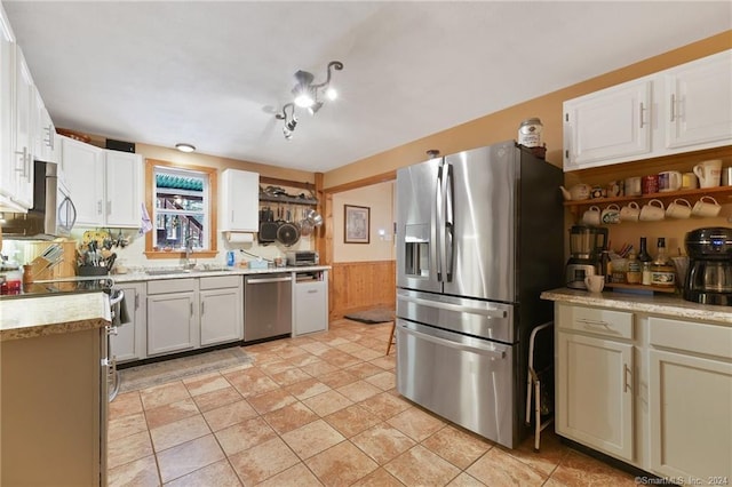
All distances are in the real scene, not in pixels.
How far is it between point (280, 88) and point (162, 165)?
7.54 ft

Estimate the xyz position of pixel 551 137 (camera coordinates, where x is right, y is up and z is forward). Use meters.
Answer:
(1.39, 0.79, 2.35)

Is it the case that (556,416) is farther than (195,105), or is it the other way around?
(195,105)

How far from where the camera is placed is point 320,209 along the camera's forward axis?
16.4 feet

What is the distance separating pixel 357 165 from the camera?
4324 millimetres

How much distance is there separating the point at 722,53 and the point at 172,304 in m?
4.44

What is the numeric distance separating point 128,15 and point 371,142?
233 centimetres

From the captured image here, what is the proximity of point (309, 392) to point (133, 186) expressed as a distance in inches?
112

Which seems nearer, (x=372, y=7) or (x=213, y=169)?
(x=372, y=7)

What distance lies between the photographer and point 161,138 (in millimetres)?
3428

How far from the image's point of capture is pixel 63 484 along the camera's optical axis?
45.6 inches

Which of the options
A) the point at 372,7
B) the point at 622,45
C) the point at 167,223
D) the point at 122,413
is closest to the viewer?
the point at 372,7

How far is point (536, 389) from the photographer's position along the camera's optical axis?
1.86m

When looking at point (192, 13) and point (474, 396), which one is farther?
point (474, 396)

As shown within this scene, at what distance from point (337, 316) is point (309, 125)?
3246 millimetres

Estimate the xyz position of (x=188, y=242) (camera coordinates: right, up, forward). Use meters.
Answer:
(-2.23, 0.01, 3.95)

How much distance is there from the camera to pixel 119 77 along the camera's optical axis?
2.15m

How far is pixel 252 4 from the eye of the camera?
4.94 feet

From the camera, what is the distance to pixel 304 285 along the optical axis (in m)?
4.25

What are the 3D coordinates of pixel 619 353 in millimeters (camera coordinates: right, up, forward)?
(1330, -579, 1651)

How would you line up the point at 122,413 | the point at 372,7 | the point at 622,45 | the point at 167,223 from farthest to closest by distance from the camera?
the point at 167,223 > the point at 122,413 > the point at 622,45 > the point at 372,7

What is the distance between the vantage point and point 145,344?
3143 millimetres

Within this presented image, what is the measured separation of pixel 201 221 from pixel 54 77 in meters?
2.13
